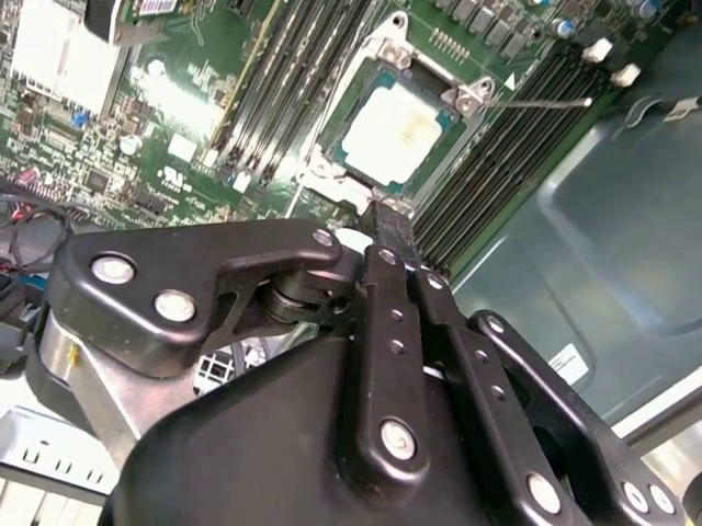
closer to viewer the point at (445, 187) vs the point at (382, 414): point at (382, 414)
the point at (678, 353) z-depth (meters): 0.140
camera range gap the point at (297, 170) over the point at (82, 377) (meters): 0.180
nearer to lens (the point at (52, 397) / the point at (533, 194)): point at (52, 397)
the point at (445, 187) → the point at (82, 377) length (meters): 0.217
